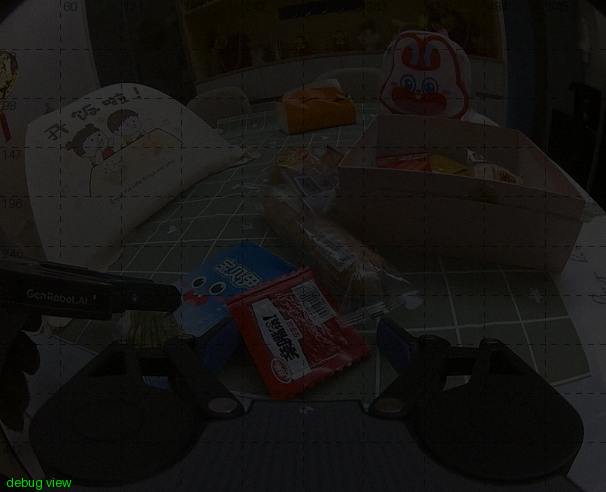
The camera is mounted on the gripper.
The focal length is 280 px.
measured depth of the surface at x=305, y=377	14 centimeters
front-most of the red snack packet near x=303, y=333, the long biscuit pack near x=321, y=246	the red snack packet
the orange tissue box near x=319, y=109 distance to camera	53 centimeters
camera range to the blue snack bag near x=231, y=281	20 centimeters
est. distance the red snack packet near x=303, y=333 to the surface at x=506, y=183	17 centimeters
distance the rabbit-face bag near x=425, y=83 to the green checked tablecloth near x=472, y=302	50 centimeters
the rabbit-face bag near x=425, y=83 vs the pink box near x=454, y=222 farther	the rabbit-face bag
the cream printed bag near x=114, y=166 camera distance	30 centimeters
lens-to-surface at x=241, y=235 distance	27 centimeters
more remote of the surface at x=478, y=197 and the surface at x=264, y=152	the surface at x=264, y=152
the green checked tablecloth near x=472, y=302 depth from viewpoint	17 centimeters
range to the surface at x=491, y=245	18 centimeters
